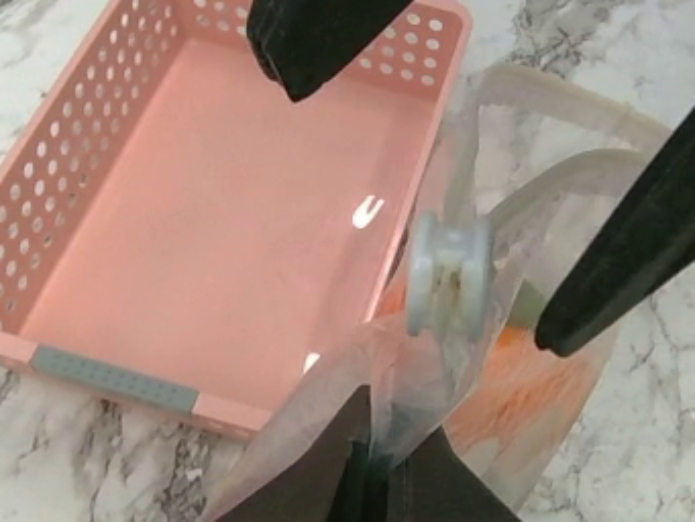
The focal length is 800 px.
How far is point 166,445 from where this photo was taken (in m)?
0.443

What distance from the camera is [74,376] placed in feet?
1.229

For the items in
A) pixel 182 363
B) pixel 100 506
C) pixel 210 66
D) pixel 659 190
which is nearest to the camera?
pixel 659 190

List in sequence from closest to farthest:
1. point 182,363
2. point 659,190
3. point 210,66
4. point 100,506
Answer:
point 659,190 → point 100,506 → point 182,363 → point 210,66

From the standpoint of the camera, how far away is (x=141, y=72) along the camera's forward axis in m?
0.542

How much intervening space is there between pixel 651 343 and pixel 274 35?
426 millimetres

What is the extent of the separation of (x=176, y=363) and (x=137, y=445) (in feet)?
0.165

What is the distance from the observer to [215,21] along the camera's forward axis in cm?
56.4

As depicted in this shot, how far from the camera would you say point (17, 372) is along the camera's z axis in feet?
1.523

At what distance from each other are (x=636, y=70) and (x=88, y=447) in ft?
1.499

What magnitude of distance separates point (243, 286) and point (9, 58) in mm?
249

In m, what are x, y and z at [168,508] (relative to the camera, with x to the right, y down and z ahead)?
(-0.094, 0.131, 0.426)

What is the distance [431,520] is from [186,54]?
21.38 inches

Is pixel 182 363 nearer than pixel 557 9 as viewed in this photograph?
Yes

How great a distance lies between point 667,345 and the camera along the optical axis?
0.474m

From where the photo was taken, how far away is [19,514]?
424 millimetres

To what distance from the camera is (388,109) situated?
1.843 feet

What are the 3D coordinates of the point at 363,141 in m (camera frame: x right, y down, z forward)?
(0.012, -0.080, 0.549)

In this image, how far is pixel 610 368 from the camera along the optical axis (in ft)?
1.532

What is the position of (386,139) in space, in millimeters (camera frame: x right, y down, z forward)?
(27, -82, 550)

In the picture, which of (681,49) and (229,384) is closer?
(229,384)

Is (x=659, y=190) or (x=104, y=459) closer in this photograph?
(x=659, y=190)

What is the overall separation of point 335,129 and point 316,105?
0.025 m
